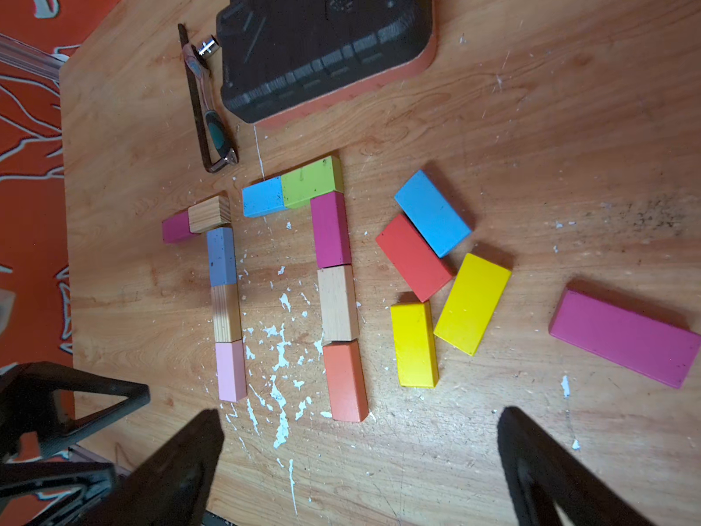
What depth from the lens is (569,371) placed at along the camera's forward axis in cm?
18.3

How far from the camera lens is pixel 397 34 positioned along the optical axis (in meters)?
0.186

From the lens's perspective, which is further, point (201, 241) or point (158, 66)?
point (158, 66)

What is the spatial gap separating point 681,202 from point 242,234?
0.360 metres

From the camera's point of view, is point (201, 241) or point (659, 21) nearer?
point (659, 21)

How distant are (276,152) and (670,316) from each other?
13.00 inches

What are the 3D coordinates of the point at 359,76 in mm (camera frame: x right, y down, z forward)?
(7, -133, 222)

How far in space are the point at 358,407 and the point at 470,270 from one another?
14.3 cm

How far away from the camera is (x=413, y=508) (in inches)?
9.47

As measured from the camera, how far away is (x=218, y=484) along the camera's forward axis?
373mm

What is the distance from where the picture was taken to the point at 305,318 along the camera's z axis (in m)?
0.297

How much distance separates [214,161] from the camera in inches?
14.50

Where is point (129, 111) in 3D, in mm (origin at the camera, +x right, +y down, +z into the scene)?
(-351, -224, 478)

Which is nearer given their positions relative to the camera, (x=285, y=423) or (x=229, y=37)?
(x=229, y=37)

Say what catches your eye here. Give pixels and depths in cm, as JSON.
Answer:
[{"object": "scuffed wooden table", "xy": [586, 113], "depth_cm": 17.6}, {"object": "light blue block", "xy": [263, 197], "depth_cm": 30.4}, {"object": "pale pink block", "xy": [231, 371], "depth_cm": 33.3}, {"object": "lime green block", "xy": [313, 180], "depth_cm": 26.9}, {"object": "orange block", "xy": [345, 380], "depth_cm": 25.8}, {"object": "plain pale wood block", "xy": [337, 303], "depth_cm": 25.9}]

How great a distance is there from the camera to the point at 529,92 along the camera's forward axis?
19.2cm

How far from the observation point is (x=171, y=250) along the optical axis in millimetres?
420

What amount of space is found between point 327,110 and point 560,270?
0.754 ft
